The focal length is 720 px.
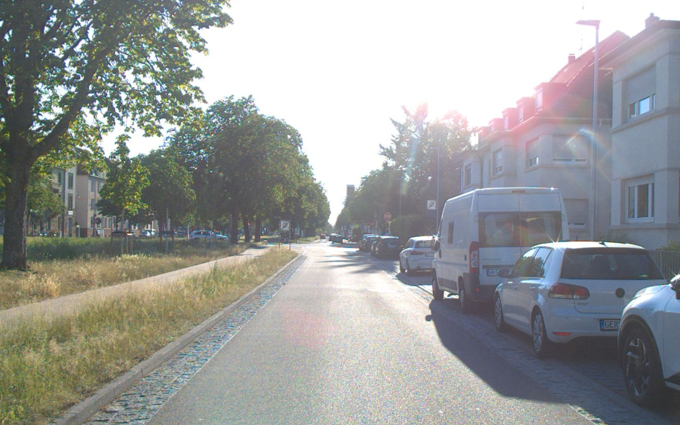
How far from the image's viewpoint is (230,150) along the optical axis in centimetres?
5462

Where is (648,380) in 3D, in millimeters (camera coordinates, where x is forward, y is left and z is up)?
(6692, -2893, -1506)

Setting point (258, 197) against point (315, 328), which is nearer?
point (315, 328)

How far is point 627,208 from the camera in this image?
911 inches

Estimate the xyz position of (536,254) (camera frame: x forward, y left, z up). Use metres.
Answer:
(10.41, -2.86, -0.59)

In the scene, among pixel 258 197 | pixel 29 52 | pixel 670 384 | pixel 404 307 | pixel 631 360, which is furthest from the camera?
pixel 258 197

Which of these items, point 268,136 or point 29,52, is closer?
point 29,52

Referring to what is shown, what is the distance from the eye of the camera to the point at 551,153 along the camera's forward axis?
3567 cm

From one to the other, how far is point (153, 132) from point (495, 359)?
1415 centimetres

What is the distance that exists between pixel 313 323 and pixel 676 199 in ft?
41.9

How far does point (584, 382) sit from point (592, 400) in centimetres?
91

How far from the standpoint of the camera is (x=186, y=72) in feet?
53.4

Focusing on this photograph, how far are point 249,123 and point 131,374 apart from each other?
161 feet

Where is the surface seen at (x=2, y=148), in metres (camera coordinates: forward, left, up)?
(17.07, 7.90, 1.42)

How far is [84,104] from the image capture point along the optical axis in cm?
1897

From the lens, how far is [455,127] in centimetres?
6739

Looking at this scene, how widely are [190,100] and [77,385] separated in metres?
12.5

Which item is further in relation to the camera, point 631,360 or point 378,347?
point 378,347

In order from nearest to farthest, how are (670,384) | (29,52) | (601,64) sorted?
1. (670,384)
2. (29,52)
3. (601,64)

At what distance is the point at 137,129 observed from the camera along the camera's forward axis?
20.8m

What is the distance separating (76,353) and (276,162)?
5009 centimetres

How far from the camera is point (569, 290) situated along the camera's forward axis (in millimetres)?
8932

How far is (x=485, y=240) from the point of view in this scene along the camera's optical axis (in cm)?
1413
